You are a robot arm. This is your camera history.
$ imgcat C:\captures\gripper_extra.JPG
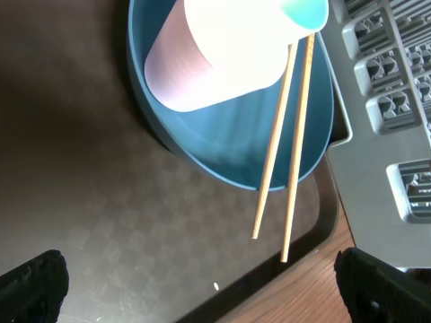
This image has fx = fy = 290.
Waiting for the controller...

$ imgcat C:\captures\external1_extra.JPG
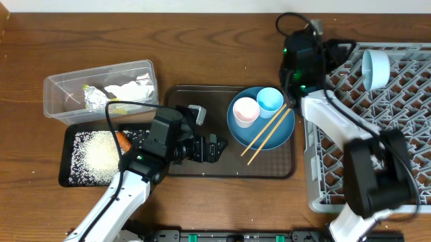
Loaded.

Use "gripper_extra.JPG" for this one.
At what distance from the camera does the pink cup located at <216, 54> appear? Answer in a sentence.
I'd estimate 15.3 centimetres.
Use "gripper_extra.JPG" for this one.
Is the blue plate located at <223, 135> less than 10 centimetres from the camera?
no
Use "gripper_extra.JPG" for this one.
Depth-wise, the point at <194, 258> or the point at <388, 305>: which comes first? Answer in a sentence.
That would be the point at <388, 305>.
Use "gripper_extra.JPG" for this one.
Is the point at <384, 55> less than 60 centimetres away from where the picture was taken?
yes
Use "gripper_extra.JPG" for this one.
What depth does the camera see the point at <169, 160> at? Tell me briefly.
Depth: 22.4 centimetres.
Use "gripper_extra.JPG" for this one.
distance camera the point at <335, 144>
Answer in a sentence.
I'd say 33.5 centimetres.
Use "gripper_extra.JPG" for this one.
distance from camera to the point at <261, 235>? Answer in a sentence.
The camera is 26.7 centimetres from the point at <261, 235>.
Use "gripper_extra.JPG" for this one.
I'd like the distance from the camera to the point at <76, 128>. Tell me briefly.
18.8 centimetres or so.
